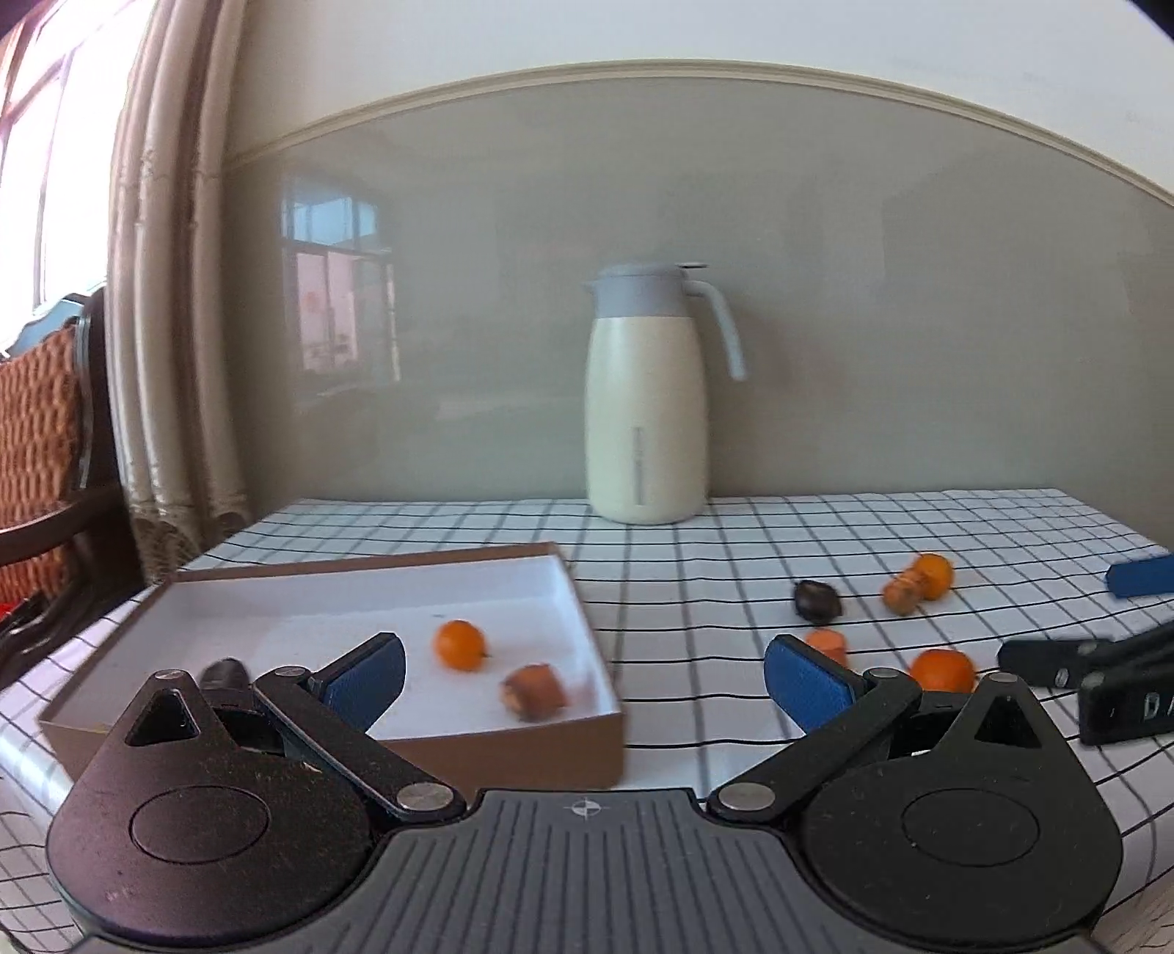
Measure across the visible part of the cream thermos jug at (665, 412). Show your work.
True size ≈ 26.7 cm
Endpoints: (665, 263), (665, 522)
Apparent size = 522 − 263 = 259 px
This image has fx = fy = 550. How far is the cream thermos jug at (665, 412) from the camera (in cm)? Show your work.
Distance from the camera = focal length × true size / apparent size = 550 × 26.7 / 259 = 56.7 cm
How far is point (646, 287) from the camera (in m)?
0.514
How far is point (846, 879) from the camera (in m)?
0.043
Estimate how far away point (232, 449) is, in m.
0.671
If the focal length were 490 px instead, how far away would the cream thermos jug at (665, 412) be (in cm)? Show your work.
Distance from the camera = focal length × true size / apparent size = 490 × 26.7 / 259 = 50.5 cm
